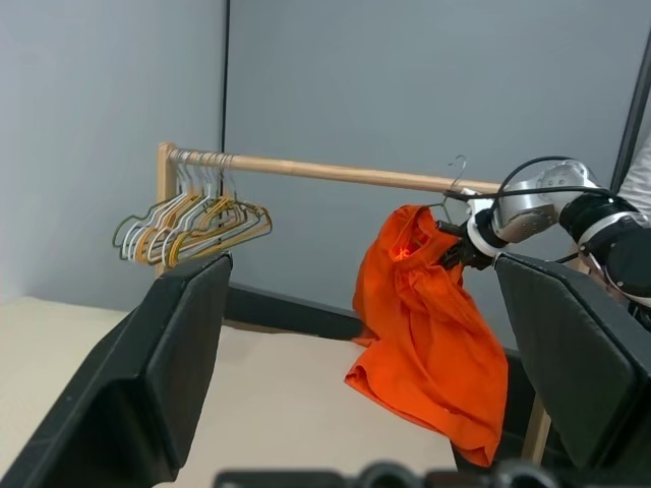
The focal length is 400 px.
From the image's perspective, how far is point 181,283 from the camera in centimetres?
7.9

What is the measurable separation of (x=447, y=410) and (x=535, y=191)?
307 mm

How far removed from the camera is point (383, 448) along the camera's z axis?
46.3 centimetres

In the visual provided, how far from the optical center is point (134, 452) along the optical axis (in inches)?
2.57

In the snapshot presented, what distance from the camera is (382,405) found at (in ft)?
1.795

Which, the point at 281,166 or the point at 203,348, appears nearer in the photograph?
the point at 203,348

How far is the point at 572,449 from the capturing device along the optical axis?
0.249 ft

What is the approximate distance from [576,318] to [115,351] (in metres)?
0.081

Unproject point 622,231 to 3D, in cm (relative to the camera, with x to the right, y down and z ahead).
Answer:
(28.3, -1.3, 37.3)

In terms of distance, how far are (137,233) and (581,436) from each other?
0.682m

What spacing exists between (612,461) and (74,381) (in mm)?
88

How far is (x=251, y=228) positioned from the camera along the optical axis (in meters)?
0.866

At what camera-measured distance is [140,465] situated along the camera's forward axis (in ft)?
0.219

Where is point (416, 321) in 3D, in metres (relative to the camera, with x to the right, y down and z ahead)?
(0.144, 0.118, 0.618)

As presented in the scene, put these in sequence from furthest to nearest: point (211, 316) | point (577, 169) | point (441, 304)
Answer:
point (441, 304)
point (577, 169)
point (211, 316)

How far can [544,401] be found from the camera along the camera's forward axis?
87mm

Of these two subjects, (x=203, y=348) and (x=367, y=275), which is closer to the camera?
(x=203, y=348)

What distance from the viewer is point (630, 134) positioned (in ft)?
3.429

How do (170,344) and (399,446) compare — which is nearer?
(170,344)

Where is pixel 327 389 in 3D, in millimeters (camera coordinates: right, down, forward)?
(6, 209, 577)

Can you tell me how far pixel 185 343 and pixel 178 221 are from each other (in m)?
0.662

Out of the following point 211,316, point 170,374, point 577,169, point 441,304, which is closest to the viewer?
point 170,374

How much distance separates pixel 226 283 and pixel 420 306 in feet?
1.770
